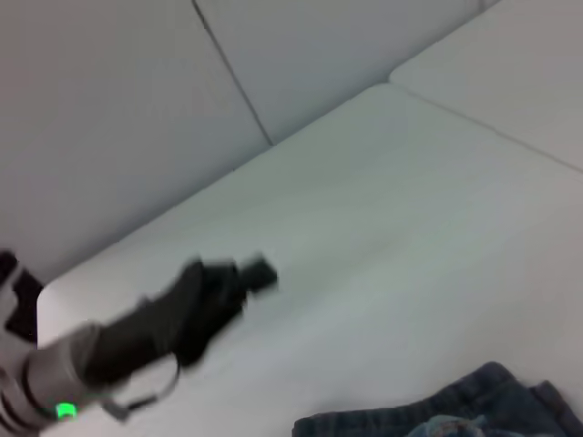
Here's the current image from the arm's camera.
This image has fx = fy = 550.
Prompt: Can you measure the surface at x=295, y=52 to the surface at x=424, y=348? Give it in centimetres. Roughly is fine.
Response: 50 centimetres.

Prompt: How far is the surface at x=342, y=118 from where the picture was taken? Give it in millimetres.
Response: 808 millimetres.

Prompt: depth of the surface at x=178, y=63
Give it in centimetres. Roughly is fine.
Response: 74 centimetres.

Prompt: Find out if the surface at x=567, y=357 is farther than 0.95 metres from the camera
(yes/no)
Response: No.

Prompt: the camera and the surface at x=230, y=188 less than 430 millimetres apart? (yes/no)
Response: No.

